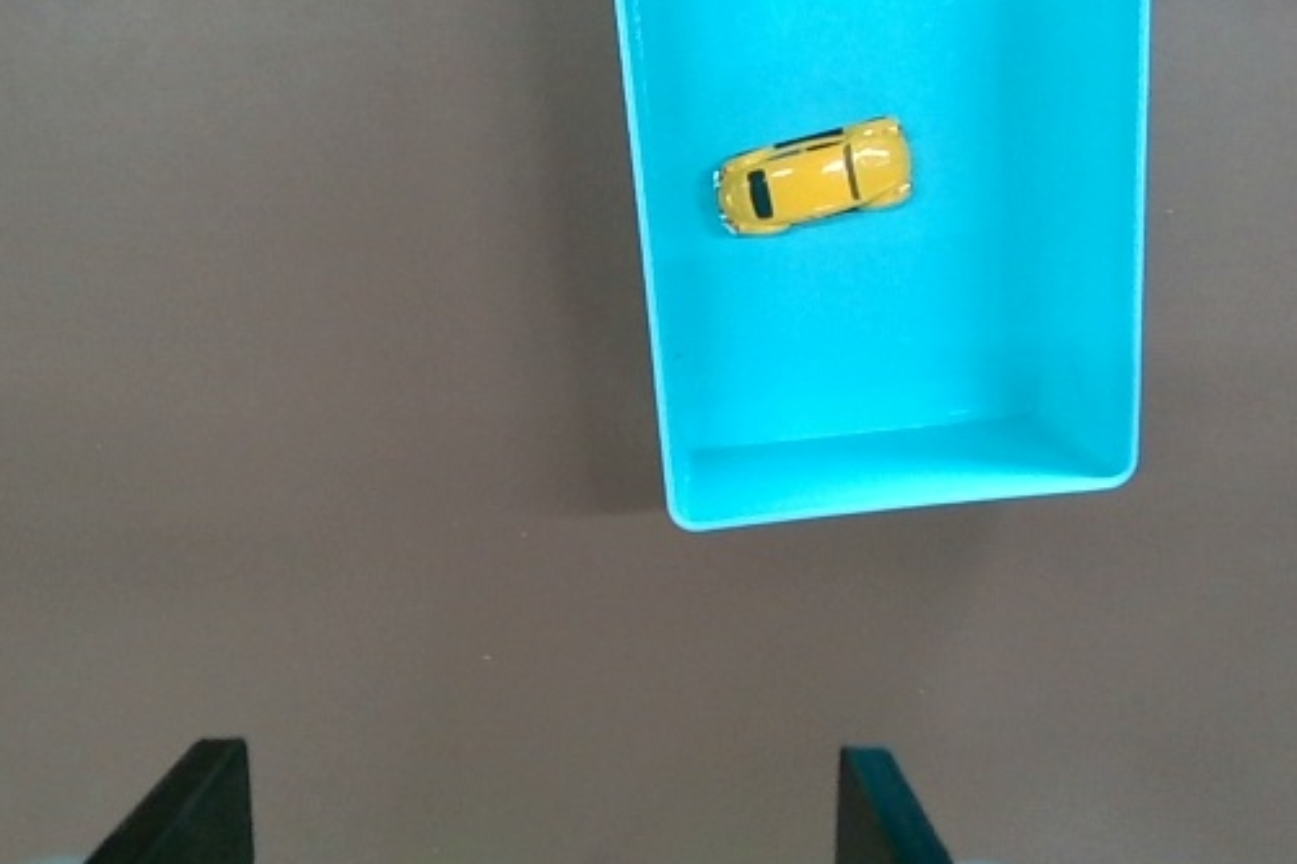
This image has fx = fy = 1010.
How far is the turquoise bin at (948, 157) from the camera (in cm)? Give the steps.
True size ≈ 25.9 cm
Opposite edges: (637, 189), (1145, 137)
Size in pixels = √((1145 - 637)² + (189 - 137)²) = 511 px
Depth = focal length × true size / size in pixels = 1010 × 25.9 / 511 = 51.2 cm
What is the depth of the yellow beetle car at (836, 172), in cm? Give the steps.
True size ≈ 10.5 cm
Opposite edges: (720, 199), (910, 156)
Size in pixels = √((910 - 720)² + (199 - 156)²) = 195 px
Depth = focal length × true size / size in pixels = 1010 × 10.5 / 195 = 54.4 cm
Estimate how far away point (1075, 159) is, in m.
0.515
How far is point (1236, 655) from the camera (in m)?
0.648
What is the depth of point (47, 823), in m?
0.691
